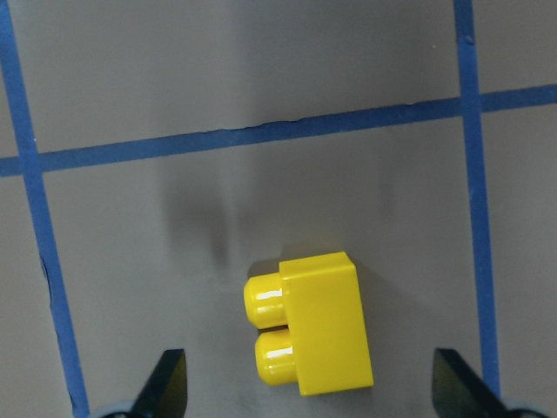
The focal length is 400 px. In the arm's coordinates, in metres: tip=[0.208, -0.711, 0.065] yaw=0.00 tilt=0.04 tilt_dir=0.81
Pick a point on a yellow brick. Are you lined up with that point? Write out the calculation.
Yellow brick: at (327, 322)
Spot straight below the gripper: (304, 322)
Offset right in the picture ≈ 0.011 m
Offset up in the picture ≈ -0.001 m
Picture right, in the arm's axes = (cos(yaw), sin(yaw)) = (cos(0.00), sin(0.00)) = (1.000, 0.000)
Picture up, in the arm's axes = (-sin(yaw), cos(yaw)) = (0.000, 1.000)
Move = offset right × picture right + offset up × picture up = 0.011 × (1.000, 0.000) + (-0.001) × (0.000, 1.000) = (0.011, -0.001) m
New position = tip + move = (0.208, -0.711) + (0.011, -0.001) = (0.219, -0.712) m
Distance to move = √(0.011² + (-0.001)²) = 0.011 m
Lined up (within 0.02 m)? 0.011 < 0.02, so yes
